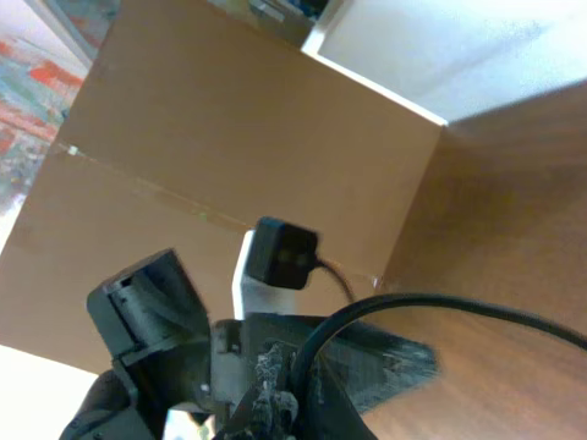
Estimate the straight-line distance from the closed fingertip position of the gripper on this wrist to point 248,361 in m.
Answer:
0.127

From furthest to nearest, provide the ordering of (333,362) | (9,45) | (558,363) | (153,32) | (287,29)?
(9,45) → (287,29) → (153,32) → (558,363) → (333,362)

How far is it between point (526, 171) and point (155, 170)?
696mm

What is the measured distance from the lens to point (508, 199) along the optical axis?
0.653 metres

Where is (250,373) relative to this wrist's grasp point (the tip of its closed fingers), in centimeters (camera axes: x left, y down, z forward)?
(2.4, 4.6, 11.5)

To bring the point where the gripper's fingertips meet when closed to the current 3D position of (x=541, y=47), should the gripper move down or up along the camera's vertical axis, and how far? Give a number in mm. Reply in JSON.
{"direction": "up", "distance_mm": 292}

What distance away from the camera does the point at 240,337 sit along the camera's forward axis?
222 millimetres

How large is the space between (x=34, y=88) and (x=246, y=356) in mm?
2409

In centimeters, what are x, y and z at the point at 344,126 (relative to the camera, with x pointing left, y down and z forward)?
(-11.9, -21.8, 92.4)

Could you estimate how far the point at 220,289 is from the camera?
2.875 ft

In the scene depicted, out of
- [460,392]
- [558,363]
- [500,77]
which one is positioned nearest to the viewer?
[558,363]

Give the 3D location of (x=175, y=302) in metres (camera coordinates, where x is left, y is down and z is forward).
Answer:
(0.087, 0.061, 0.294)

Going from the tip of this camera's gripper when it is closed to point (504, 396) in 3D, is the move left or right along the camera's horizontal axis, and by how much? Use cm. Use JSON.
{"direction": "right", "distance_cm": 27.5}

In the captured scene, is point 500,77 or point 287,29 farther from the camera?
point 287,29

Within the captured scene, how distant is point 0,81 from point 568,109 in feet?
8.104

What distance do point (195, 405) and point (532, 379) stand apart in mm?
427

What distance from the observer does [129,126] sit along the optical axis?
815 mm

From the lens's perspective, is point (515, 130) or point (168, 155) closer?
point (515, 130)

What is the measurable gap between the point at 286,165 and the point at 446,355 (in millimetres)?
503

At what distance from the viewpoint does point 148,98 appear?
2.689ft

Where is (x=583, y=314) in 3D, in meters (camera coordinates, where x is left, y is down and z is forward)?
(-0.342, 0.111, 0.456)

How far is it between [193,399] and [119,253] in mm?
628

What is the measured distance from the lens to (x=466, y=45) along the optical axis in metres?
0.640

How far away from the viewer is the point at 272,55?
2.878ft

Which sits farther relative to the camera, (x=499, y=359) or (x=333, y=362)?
(x=499, y=359)

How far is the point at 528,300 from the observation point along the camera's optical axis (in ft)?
1.757

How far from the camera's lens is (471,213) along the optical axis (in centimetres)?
73.0
